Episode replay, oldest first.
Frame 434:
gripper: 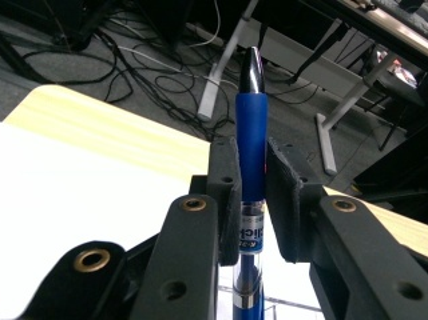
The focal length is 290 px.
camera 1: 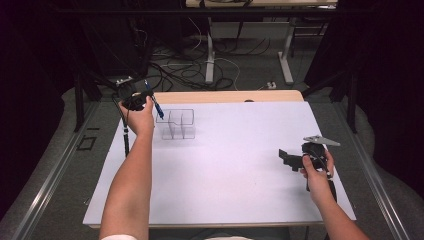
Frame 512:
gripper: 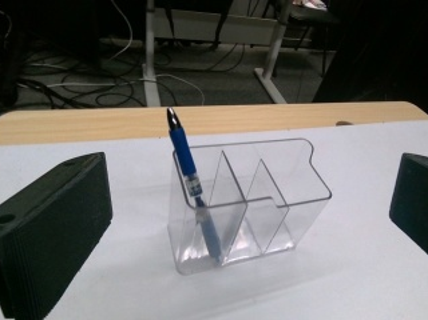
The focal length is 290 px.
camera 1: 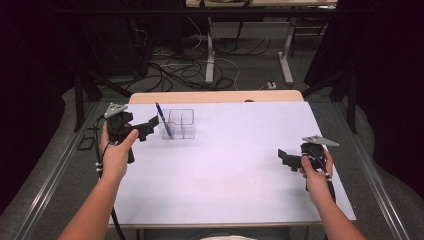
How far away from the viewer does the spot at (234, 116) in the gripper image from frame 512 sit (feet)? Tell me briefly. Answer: Roughly 1.6 feet from the viewpoint.
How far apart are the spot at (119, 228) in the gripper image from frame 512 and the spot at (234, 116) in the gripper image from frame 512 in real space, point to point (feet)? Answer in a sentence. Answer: They're about 0.9 feet apart.
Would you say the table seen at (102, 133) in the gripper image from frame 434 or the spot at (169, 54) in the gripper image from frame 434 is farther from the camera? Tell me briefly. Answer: the spot at (169, 54) in the gripper image from frame 434
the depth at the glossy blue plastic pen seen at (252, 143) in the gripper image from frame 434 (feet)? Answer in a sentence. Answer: The depth is 0.3 feet.
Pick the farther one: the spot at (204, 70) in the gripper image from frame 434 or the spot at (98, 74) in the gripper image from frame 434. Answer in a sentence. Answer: The spot at (204, 70) in the gripper image from frame 434 is further.
